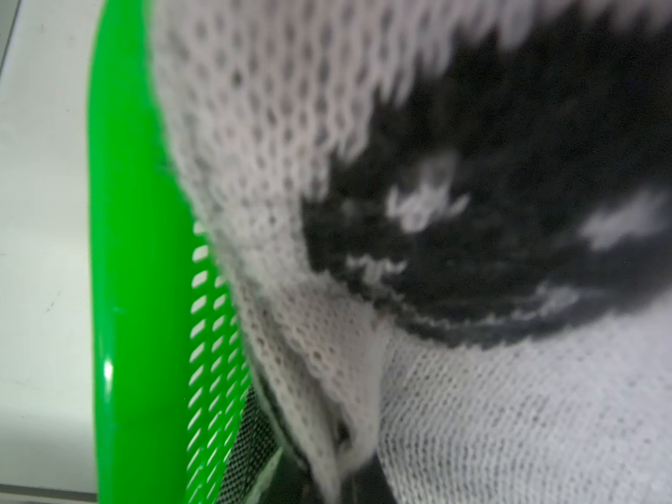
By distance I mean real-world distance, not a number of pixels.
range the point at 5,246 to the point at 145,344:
0.159 m
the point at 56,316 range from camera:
0.162 m
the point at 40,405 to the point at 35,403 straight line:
0.003 m
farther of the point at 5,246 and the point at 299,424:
the point at 5,246
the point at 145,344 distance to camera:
0.070 m
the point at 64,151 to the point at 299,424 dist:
0.178 m
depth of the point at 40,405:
0.173 m
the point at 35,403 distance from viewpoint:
0.172 m
